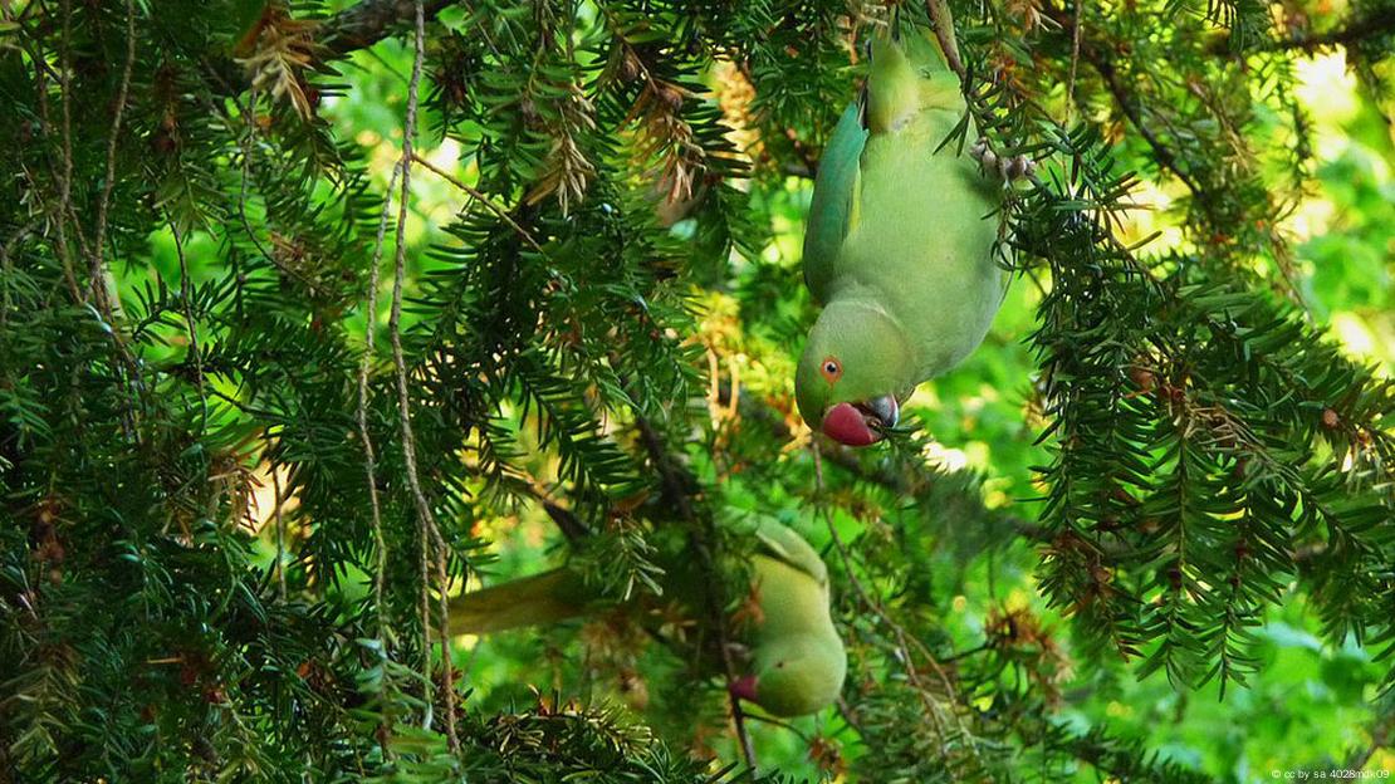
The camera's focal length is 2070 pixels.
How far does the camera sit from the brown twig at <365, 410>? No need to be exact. 81cm
